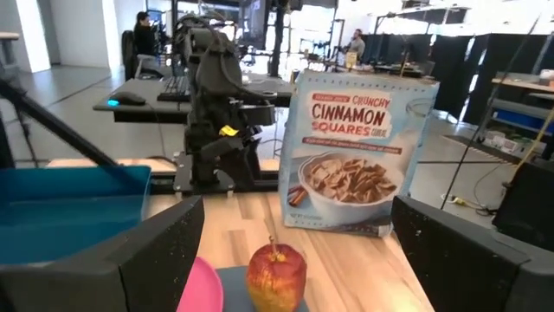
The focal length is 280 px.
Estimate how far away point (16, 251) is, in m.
0.37
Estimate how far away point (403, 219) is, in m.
0.10
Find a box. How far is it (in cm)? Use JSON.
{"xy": [357, 156], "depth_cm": 45.9}
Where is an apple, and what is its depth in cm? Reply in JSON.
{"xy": [276, 276], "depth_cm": 31.1}
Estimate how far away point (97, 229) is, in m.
0.39
